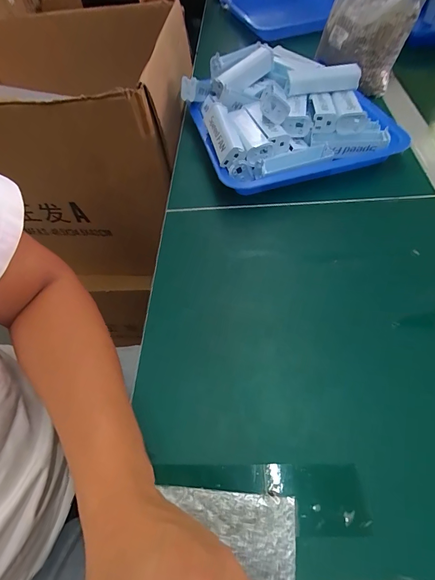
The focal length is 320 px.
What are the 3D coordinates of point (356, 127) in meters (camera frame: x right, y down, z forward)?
(0.195, -0.227, 0.447)

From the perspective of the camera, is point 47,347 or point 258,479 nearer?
point 258,479

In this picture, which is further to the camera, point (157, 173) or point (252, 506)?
point (157, 173)

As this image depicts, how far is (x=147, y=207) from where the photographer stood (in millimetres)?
577

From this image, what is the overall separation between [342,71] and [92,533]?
1.956 ft

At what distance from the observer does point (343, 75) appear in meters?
0.46

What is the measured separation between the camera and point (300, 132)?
452 millimetres

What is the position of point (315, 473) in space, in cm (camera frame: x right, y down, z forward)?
(7.5, 13.9, 24.4)

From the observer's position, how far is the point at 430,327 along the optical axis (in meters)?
0.31

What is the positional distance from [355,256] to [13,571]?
17.74 inches

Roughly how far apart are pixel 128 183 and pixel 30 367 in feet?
1.18

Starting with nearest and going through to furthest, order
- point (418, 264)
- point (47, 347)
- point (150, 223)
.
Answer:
1. point (47, 347)
2. point (418, 264)
3. point (150, 223)

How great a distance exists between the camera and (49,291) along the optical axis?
0.983 ft

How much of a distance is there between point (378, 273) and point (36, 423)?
395 mm

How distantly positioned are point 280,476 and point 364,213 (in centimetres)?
31.8

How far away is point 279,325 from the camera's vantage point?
33.9 centimetres

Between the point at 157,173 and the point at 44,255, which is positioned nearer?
the point at 44,255

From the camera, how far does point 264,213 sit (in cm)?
41.9

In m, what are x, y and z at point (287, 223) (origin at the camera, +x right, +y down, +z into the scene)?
(0.089, -0.084, 0.408)

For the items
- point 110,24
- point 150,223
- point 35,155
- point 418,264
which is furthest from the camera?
point 110,24

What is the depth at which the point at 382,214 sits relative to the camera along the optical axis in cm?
39.9

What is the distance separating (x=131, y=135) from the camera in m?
0.48

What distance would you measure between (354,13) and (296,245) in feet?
1.34
